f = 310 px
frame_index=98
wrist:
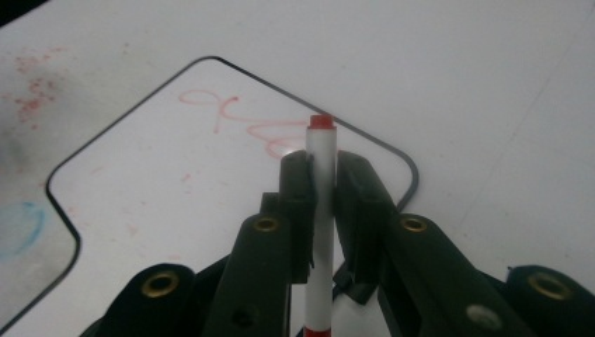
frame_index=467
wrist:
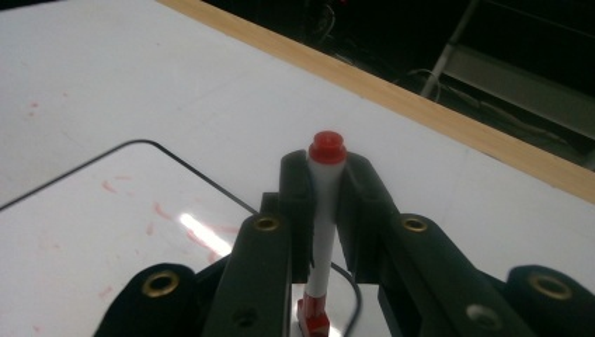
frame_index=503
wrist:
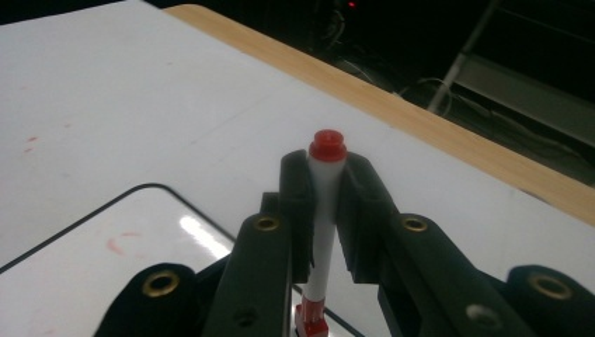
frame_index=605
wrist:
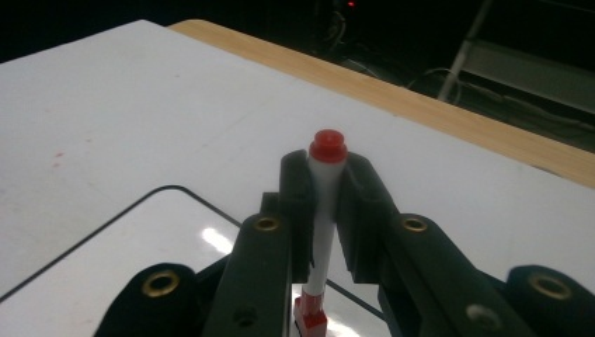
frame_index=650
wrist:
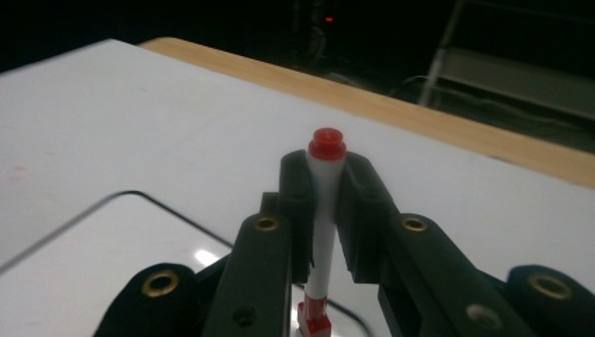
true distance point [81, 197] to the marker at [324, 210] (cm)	21.2
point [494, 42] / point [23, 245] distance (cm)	156.6
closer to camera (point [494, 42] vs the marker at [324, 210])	marker at [324, 210]
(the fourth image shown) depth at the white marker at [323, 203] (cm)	9.6
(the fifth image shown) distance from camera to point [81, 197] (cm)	22.5
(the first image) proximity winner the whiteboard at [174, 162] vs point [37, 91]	whiteboard at [174, 162]
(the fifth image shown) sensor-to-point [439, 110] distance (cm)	143.2
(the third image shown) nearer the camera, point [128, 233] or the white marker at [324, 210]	white marker at [324, 210]
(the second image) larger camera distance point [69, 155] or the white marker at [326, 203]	point [69, 155]
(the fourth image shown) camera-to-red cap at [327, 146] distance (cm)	8.9
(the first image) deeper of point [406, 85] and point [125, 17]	point [125, 17]
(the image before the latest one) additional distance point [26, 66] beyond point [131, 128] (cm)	6.1
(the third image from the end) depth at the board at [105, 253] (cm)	17.0
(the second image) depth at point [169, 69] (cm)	31.9
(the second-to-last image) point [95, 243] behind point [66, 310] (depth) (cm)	2.8
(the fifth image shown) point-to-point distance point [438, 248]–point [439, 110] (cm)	154.1
